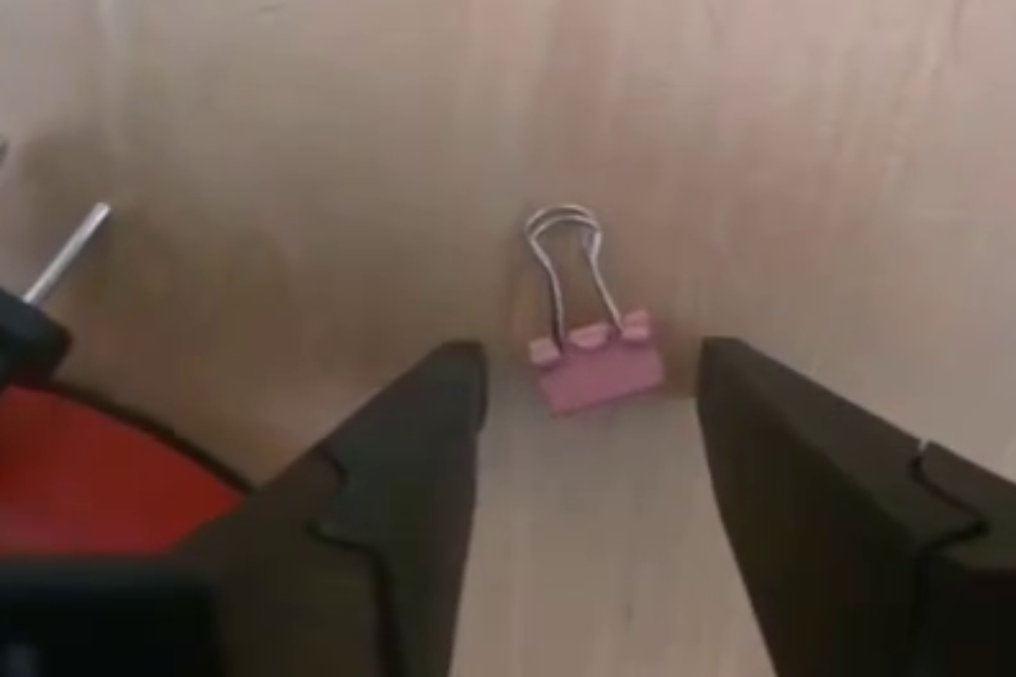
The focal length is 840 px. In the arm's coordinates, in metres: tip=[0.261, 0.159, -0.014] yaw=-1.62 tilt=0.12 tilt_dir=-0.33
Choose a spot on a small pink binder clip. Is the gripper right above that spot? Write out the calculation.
Small pink binder clip: at (596, 362)
Spot straight below the gripper: (582, 384)
Error right in the picture ~ 0.002 m
Error up in the picture ~ 0.004 m
Picture right, in the arm's axes = (cos(yaw), sin(yaw)) = (cos(-1.62), sin(-1.62)) = (-0.049, -0.999)
Picture up, in the arm's axes = (-sin(yaw), cos(yaw)) = (0.999, -0.049)
Move = error right * picture right + error up * picture up = 0.002 * (-0.049, -0.999) + 0.004 * (0.999, -0.049) = (0.004, -0.002) m
New position = tip + move = (0.261, 0.159) + (0.004, -0.002) = (0.265, 0.157) m
Length of the move = sqrt(0.004**2 + (-0.002)**2) = 0.004 m
Lined up (within 0.02 m)? 0.004 < 0.02, so yes
